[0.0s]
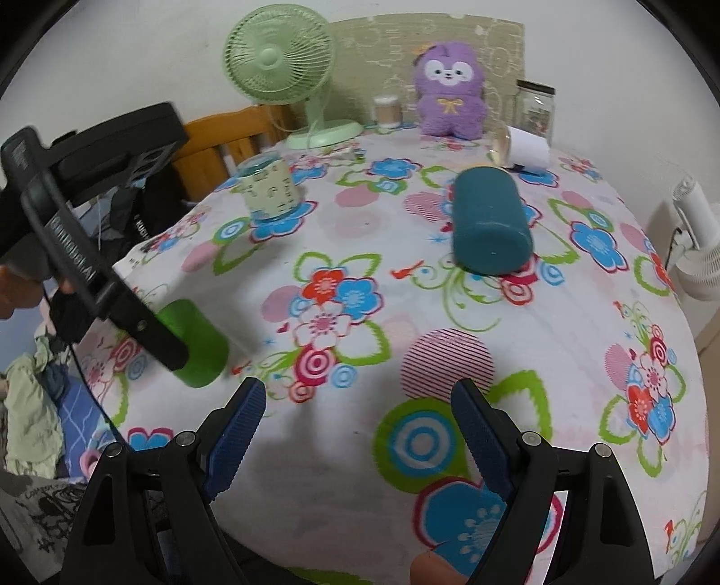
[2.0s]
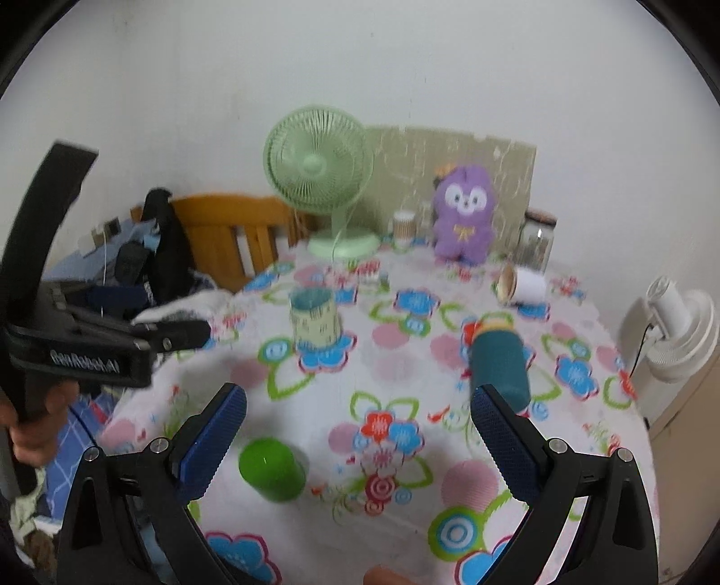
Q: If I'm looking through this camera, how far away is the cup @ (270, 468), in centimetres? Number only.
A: 19.0
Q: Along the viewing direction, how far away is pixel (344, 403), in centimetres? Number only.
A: 29.9
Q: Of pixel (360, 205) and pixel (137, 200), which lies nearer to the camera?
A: pixel (360, 205)
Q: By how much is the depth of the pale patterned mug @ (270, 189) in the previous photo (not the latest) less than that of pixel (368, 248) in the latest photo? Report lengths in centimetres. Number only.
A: 34.7
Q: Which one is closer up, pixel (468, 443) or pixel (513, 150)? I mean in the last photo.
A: pixel (468, 443)
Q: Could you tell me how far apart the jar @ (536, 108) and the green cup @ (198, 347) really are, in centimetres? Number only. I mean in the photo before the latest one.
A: 56.0
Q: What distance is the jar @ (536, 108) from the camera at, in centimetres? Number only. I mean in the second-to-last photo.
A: 30.2
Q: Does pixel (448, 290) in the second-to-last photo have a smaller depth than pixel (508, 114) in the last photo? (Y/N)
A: Y.
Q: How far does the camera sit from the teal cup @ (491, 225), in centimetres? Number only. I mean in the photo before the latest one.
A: 16.9
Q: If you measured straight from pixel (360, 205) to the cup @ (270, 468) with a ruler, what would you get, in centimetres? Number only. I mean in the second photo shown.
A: 63.9
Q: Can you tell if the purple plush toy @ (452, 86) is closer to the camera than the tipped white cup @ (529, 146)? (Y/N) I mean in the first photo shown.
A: N.
